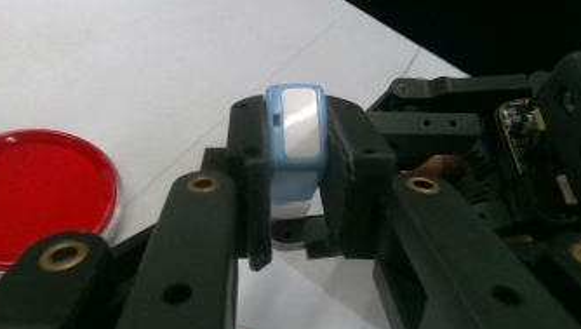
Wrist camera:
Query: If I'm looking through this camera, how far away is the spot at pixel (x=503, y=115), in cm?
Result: It's roughly 14.5 cm from the lens.
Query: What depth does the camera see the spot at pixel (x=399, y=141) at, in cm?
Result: Looks like 15.5 cm.
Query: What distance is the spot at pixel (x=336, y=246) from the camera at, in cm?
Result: 9.6 cm.
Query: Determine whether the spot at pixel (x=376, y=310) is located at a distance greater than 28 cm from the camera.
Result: no
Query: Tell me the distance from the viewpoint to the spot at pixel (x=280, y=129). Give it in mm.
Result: The spot at pixel (x=280, y=129) sits about 103 mm away.
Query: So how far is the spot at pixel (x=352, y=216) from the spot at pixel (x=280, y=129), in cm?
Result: roughly 3.1 cm
